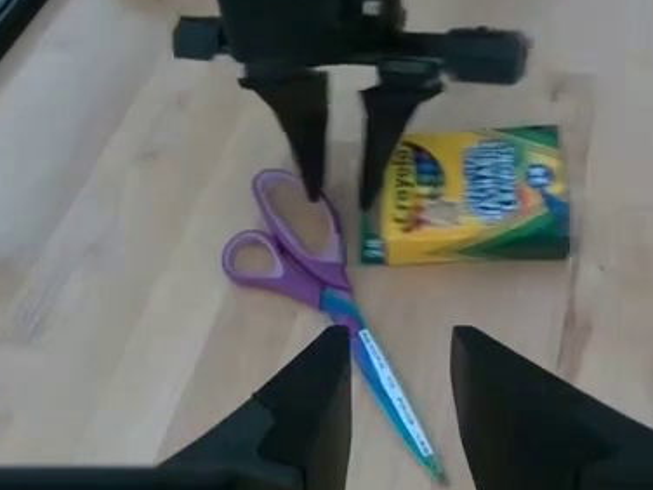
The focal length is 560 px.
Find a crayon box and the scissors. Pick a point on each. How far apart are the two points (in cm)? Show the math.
Crayon box: at (473, 200), depth ≈ 30.0 cm
Scissors: at (306, 275), depth ≈ 32.0 cm
Difference across the image ≈ 9.9 cm
Depth difference = 32.0 - 30.0 = 2.0 cm
Straight-line distance = sqrt(difference across the image^2 + depth difference^2) = sqrt(9.9^2 + 2.0^2) = 10.1 cm
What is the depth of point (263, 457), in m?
0.06
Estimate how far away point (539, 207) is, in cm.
29.0
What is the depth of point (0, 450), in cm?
30.9
